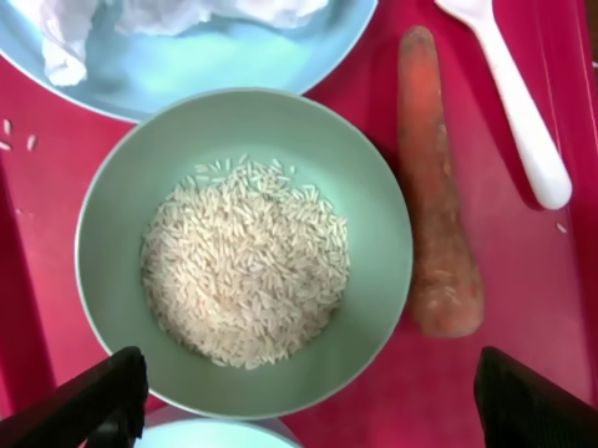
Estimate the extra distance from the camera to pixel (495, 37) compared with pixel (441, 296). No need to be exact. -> around 3cm
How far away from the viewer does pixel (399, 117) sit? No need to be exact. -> around 19cm
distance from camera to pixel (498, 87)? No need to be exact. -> around 20cm
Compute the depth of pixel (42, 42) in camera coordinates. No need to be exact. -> around 16cm
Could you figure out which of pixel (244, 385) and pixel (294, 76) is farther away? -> pixel (294, 76)
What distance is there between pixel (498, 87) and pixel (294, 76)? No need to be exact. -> around 11cm
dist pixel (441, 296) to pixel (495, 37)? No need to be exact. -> around 13cm
